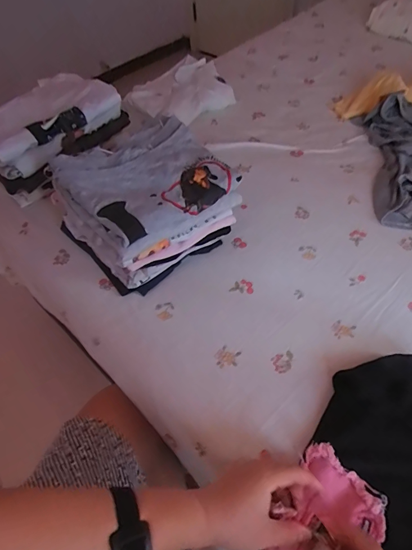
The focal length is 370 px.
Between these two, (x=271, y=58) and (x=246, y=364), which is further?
(x=271, y=58)

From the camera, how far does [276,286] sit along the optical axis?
1.988 feet

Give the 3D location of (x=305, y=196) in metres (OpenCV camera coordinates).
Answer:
(0.199, -0.156, 0.746)

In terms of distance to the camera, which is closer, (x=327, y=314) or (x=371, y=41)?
(x=327, y=314)

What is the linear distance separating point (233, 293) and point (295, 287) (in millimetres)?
102

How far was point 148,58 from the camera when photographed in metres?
2.501

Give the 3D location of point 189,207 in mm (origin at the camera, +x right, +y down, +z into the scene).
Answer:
(-25, -103, 566)

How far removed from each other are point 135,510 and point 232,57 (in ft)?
3.720

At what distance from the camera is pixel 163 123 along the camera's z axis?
26.23 inches

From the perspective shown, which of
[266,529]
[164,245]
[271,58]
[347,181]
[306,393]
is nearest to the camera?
[266,529]

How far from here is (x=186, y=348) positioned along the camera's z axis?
54.3 centimetres

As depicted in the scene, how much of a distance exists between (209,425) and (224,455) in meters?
0.041

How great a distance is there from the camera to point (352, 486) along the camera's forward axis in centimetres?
41.7

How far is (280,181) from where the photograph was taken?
0.771 m

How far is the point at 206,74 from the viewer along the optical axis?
94.5 centimetres

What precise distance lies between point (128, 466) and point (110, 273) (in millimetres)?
296

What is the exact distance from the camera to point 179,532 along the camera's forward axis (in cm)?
35.1

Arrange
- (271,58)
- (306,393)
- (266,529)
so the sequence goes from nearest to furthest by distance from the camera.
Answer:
(266,529)
(306,393)
(271,58)

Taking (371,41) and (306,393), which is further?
(371,41)

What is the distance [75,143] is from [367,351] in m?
0.647

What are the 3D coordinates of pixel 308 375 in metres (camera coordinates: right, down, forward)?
(0.141, 0.138, 0.513)

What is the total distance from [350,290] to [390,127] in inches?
18.72

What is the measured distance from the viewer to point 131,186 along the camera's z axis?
57.9 centimetres
